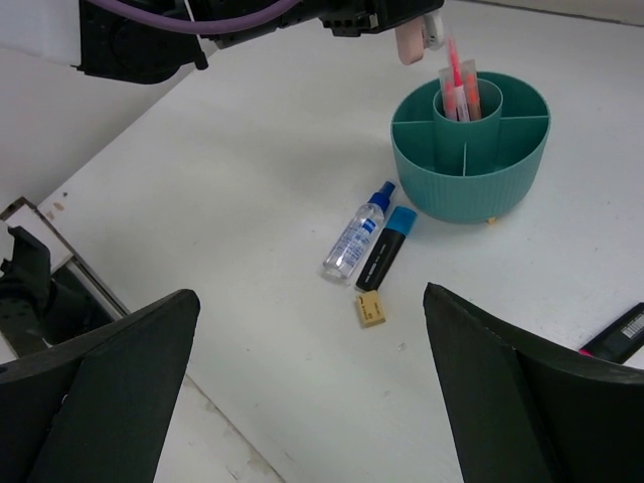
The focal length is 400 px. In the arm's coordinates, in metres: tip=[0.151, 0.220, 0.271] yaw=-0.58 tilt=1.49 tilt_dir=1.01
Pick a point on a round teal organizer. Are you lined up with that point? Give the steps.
Round teal organizer: at (464, 171)
Going straight down, the gripper lands at: (394, 424)
Error right in the picture ≈ 0.096 m
Error up in the picture ≈ 0.190 m
Picture right, in the arm's axes = (cos(yaw), sin(yaw)) = (cos(-0.58), sin(-0.58)) = (0.836, -0.548)
Picture up, in the arm's axes = (-sin(yaw), cos(yaw)) = (0.548, 0.836)
Move = error right · picture right + error up · picture up = 0.096 · (0.836, -0.548) + 0.190 · (0.548, 0.836) = (0.184, 0.106) m
Target = tip + move = (0.151, 0.220) + (0.184, 0.106) = (0.335, 0.326) m
Distance to move = √(0.184² + 0.106²) = 0.212 m
Lined up (within 0.02 m)? 0.212 ≥ 0.02, so no
